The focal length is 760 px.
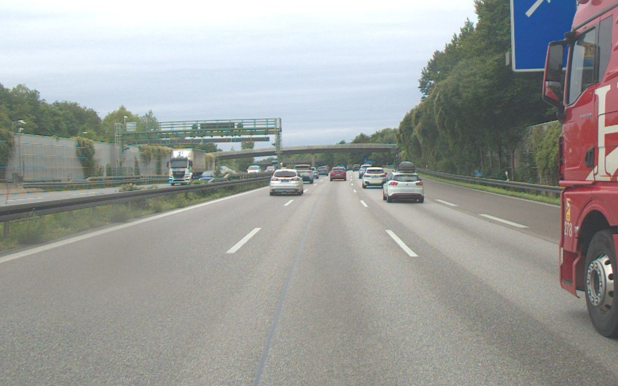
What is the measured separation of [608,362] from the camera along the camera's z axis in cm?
625

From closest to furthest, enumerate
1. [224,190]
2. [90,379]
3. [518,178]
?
[90,379], [224,190], [518,178]

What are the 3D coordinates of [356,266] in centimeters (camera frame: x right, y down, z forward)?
(76, 112, 1227)

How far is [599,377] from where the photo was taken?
5.73m

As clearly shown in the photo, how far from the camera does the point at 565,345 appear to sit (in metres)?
6.80

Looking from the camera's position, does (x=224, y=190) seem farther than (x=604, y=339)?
Yes

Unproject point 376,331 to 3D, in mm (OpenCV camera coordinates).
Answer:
(656, 1285, 7444)

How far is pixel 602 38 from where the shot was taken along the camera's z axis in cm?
712

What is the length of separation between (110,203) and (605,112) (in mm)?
17052

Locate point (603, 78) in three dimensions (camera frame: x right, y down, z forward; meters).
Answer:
(2.92, -1.08, 7.45)

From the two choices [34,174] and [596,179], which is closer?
[596,179]

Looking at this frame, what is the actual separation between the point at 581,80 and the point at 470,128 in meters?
65.0

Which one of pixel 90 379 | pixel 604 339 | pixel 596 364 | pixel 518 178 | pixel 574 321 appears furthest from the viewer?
pixel 518 178

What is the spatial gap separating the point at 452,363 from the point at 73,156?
7836 cm

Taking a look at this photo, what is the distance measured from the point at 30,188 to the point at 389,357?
2436 inches

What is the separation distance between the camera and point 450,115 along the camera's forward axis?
74215 mm

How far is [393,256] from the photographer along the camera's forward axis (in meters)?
13.7

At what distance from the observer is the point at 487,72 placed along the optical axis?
2139 inches

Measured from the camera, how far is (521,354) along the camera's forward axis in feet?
21.1

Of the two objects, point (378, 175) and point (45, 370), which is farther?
point (378, 175)

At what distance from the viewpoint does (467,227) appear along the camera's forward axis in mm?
20155

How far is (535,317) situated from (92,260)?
7669 mm

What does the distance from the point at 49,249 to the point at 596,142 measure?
10.4m
